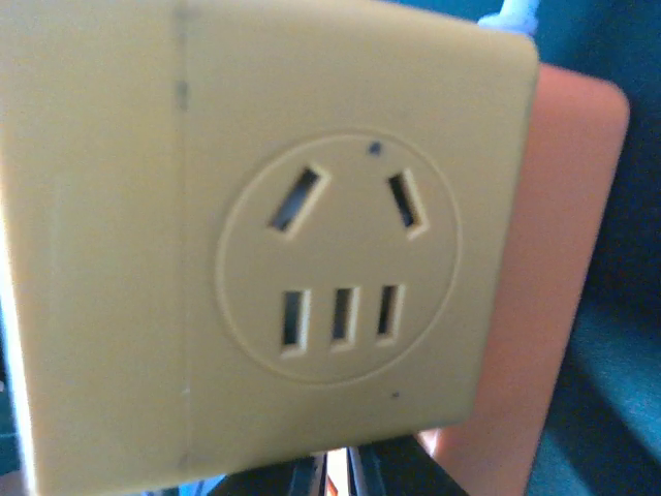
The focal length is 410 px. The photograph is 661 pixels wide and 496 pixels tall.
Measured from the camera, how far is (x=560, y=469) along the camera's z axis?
8.4 cm

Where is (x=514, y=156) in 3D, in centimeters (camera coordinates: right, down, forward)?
(2.5, -1.3, 5.4)

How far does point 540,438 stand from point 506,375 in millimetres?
23

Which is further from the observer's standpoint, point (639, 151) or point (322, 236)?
point (639, 151)

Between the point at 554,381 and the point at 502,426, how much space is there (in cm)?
1.4

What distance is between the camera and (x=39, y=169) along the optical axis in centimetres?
3.4

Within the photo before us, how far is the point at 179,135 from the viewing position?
38mm

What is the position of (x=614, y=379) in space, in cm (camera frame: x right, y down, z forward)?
(5.4, 2.5, 7.5)

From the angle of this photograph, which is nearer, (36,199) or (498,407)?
(36,199)

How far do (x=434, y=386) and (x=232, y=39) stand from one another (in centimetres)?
5.3

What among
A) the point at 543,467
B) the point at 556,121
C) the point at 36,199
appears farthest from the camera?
the point at 543,467

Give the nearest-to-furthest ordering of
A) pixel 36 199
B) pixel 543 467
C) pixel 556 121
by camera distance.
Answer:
1. pixel 36 199
2. pixel 556 121
3. pixel 543 467

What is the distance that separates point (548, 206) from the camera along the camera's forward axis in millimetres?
69

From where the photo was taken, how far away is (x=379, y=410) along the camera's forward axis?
5.8 centimetres

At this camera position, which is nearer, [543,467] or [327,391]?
[327,391]

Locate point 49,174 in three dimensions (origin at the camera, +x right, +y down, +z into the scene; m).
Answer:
(-0.024, -0.006, 0.035)

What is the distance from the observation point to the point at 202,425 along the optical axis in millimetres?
48

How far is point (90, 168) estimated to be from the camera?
0.117ft

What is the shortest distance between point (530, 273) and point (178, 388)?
0.06 metres

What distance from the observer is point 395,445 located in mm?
61

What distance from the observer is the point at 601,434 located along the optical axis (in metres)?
0.08

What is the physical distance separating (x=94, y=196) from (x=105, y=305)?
0.01 metres

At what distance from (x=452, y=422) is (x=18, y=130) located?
67mm
